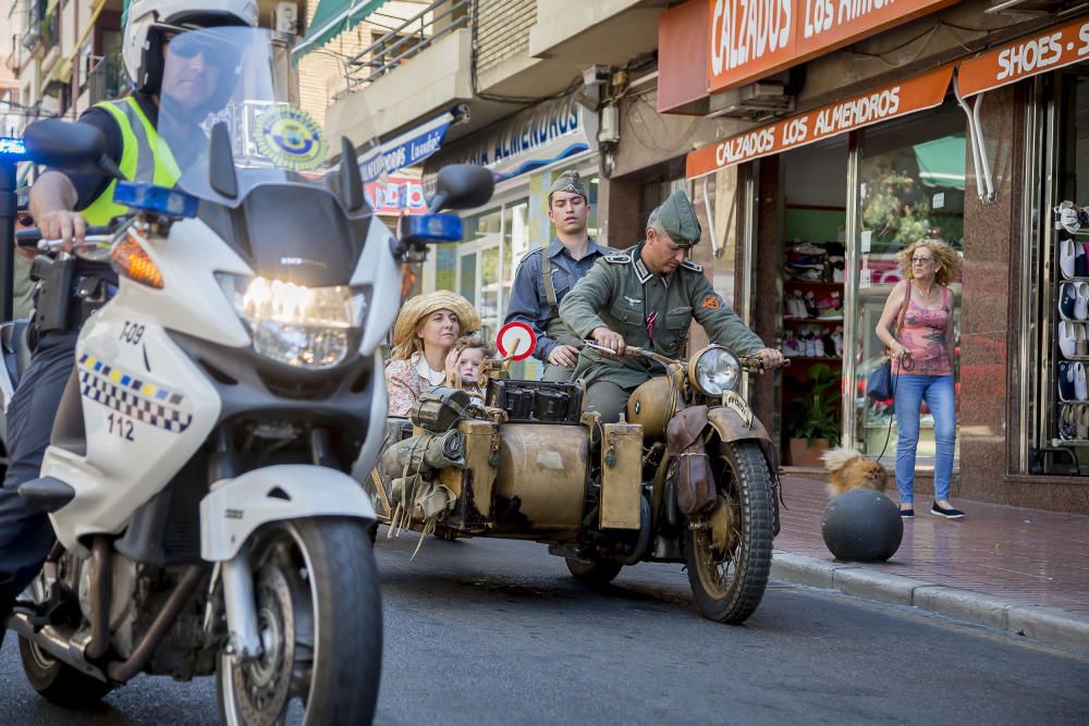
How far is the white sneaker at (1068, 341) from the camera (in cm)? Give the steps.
Opposite edges: (1067, 320), (1066, 358)
Actual size parallel to the image plane ~ 29.4 cm
Apparent size = sqrt((1067 - 1066)**2 + (358 - 320)**2) = 38 px
Focal length ~ 1570 px
Depth = focal length * actual size / apparent size = 1570 * 29.4 / 38 = 1214.7 cm
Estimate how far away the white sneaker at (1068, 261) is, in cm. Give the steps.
Opposite edges: (1067, 239), (1067, 279)
Actual size parallel to the image plane ~ 31.3 cm
Apparent size = 279 - 239 = 40 px
Depth = focal length * actual size / apparent size = 1570 * 31.3 / 40 = 1228.5 cm
